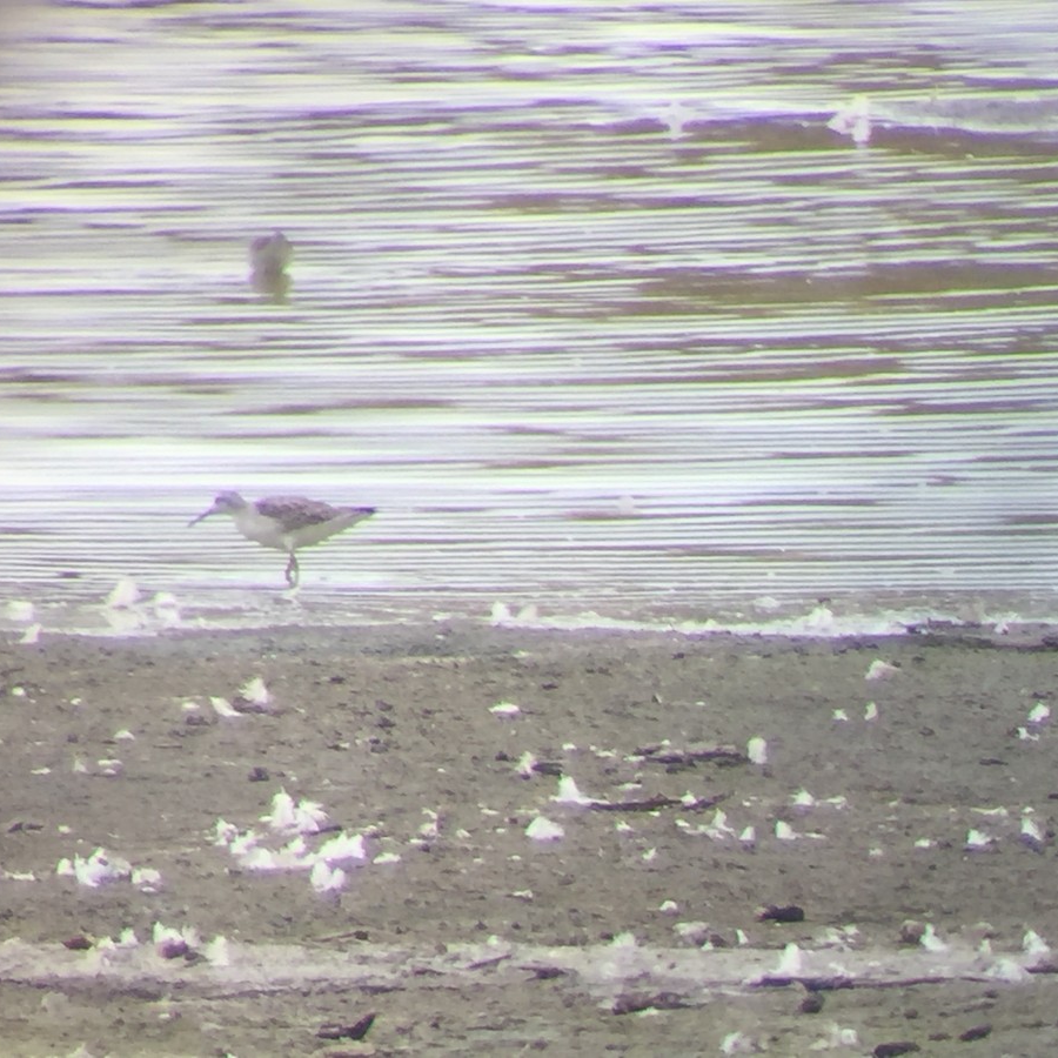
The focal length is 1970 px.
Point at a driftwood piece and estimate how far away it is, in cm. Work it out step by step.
Position in the image: (657, 804)
Opposite edges: (587, 805), (728, 796)
Span in the image = √((728 - 587)² + (805 - 796)²) = 141 px
True span ≈ 19.0 cm
Depth = focal length · true span / span in the image = 1970 · 19.0 / 141 = 265.5 cm
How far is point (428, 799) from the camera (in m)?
2.664
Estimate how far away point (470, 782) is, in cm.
268.3
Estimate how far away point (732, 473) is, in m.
2.813
